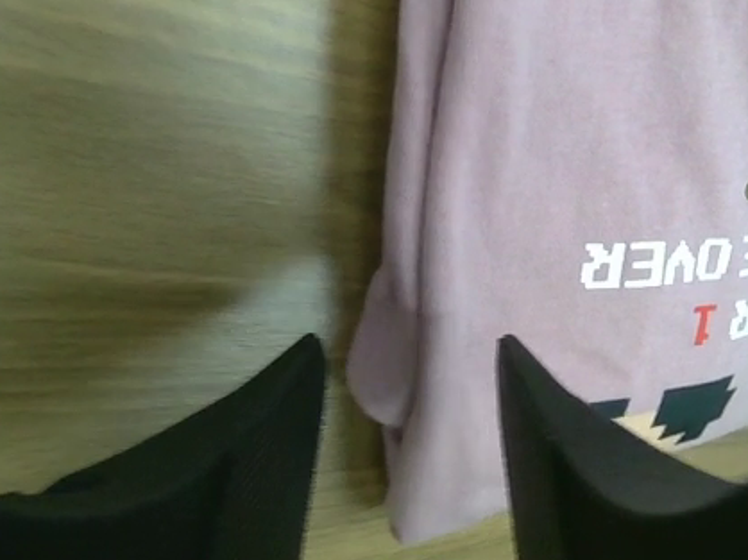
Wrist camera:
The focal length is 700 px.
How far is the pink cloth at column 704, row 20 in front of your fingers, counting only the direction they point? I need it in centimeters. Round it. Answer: The pink cloth at column 704, row 20 is 8 cm ahead.
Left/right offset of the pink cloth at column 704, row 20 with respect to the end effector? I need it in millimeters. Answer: I'd say 76 mm right.
